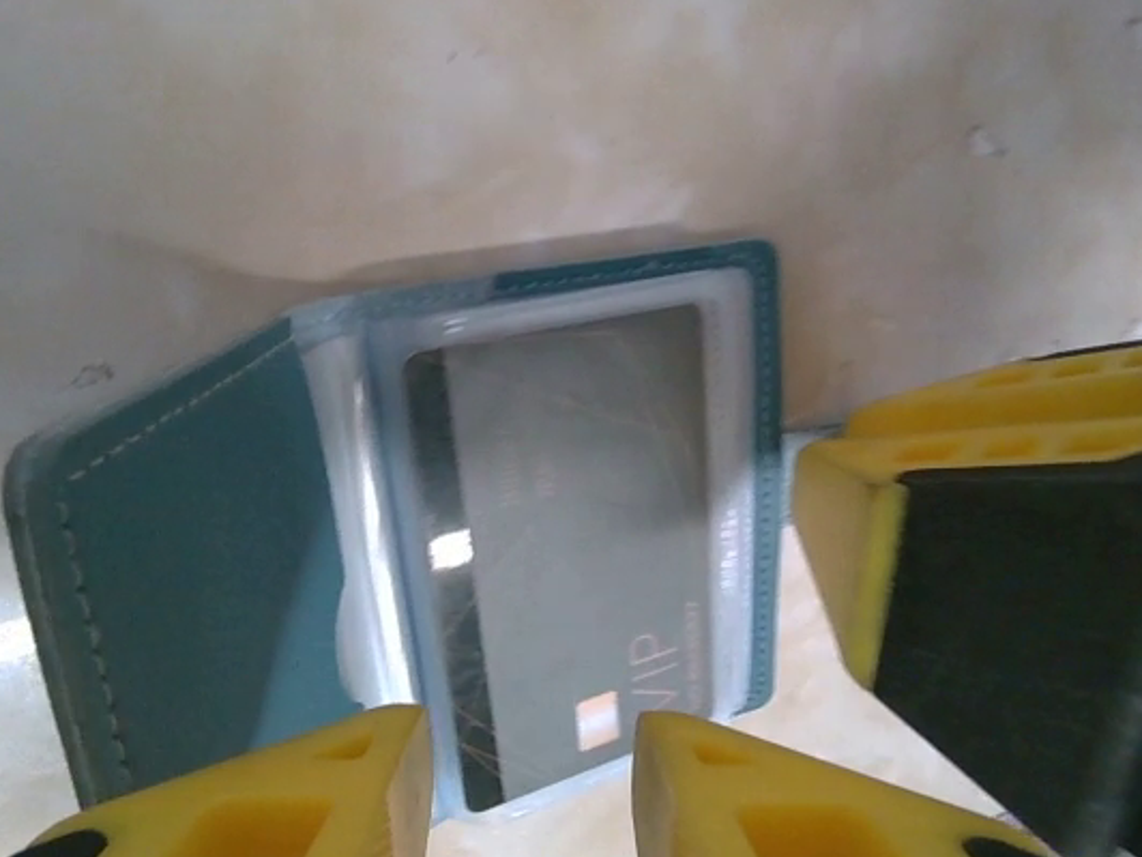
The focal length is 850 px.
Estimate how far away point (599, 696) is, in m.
0.157
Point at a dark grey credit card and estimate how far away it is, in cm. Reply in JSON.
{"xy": [557, 439], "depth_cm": 14.1}
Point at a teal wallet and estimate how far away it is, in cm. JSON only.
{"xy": [477, 499], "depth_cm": 13.7}
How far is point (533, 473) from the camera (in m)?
0.140
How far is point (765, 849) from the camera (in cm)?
7.1
